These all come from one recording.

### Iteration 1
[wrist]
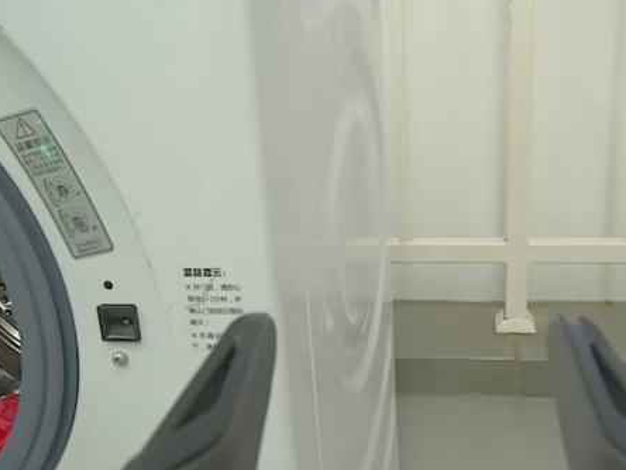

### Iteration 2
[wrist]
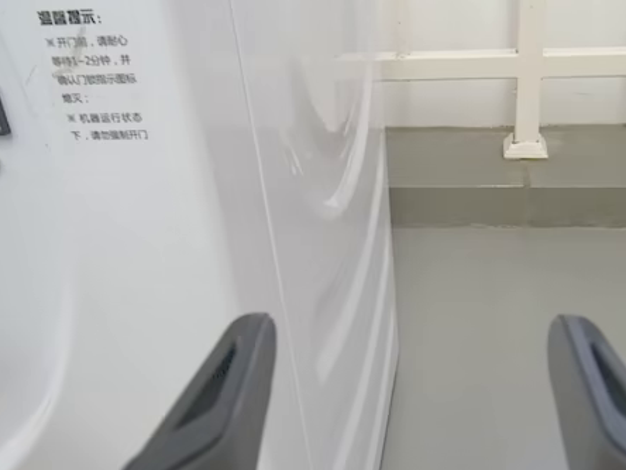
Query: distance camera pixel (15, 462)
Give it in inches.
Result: About 14.3 inches
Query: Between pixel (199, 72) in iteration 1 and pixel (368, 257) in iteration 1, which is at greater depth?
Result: Pixel (368, 257) in iteration 1
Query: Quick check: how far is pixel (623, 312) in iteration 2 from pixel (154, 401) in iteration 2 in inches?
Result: About 29.0 inches
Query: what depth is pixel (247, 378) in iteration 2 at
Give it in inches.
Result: About 3.6 inches
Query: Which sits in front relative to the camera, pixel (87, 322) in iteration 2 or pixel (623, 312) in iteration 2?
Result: Pixel (87, 322) in iteration 2
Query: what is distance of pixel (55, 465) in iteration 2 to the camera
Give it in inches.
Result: About 14.1 inches
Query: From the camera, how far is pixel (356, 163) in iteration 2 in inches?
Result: About 21.7 inches
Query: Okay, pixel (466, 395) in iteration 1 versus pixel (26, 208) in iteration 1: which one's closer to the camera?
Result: Pixel (26, 208) in iteration 1
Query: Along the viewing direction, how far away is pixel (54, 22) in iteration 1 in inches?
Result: About 13.3 inches
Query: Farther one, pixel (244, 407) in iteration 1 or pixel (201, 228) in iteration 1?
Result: Pixel (201, 228) in iteration 1
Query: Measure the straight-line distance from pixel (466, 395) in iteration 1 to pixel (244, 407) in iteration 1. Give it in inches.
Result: About 45.7 inches
